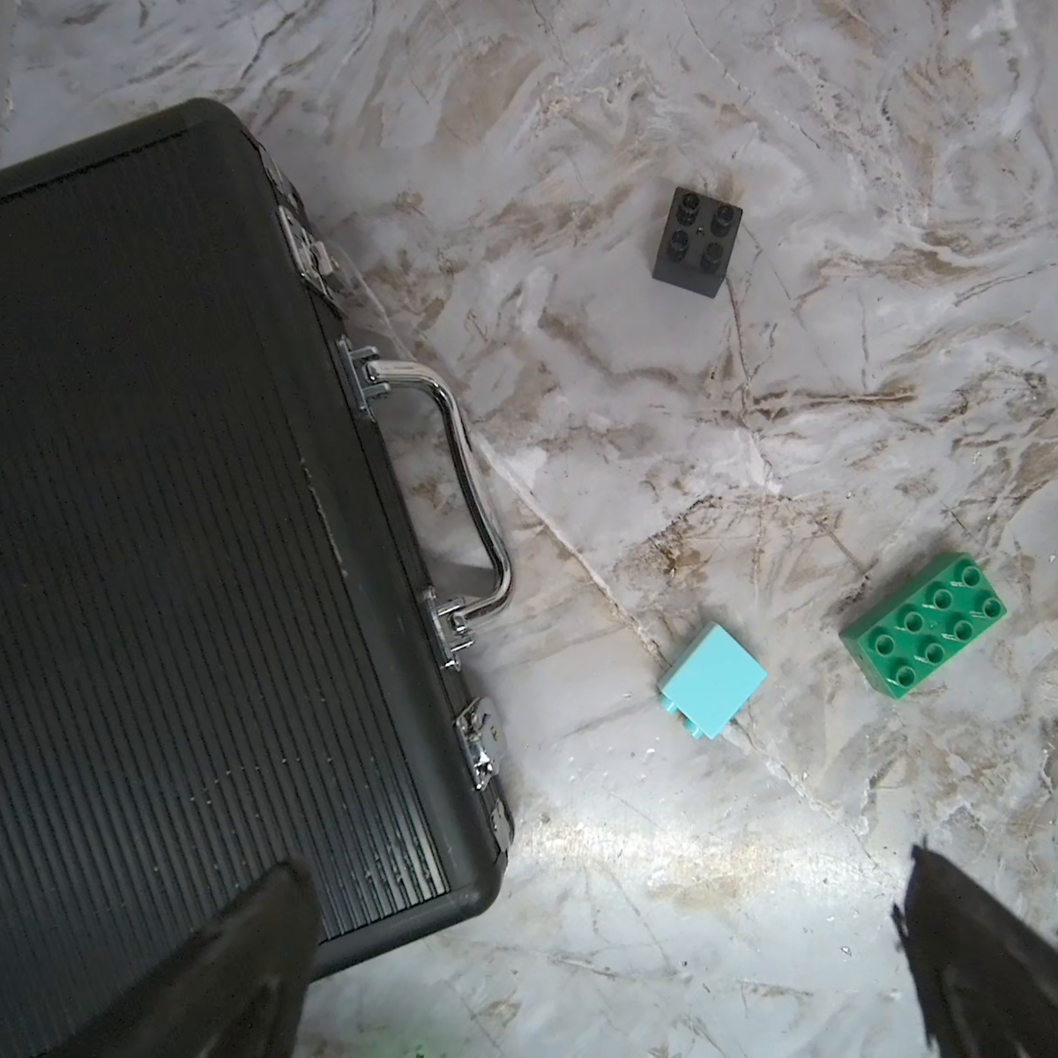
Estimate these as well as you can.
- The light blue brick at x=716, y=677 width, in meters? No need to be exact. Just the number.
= 0.04
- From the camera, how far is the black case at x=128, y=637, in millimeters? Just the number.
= 211
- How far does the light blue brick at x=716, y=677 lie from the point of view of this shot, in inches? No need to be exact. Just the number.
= 10
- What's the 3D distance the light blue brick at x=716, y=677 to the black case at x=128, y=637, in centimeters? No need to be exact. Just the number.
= 23
